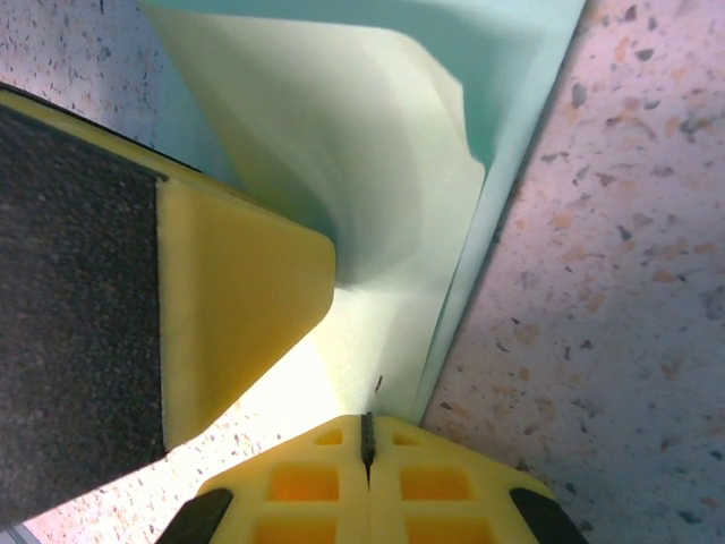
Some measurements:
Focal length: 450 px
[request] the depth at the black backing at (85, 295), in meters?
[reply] 0.048 meters
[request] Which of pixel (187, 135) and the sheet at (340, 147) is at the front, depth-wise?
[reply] the sheet at (340, 147)
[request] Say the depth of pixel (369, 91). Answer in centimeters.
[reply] 8.1 centimeters
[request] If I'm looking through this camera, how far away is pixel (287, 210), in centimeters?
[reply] 9.7 centimeters
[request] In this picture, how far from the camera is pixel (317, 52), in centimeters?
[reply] 8.5 centimeters
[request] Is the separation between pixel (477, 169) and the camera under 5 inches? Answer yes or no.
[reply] yes
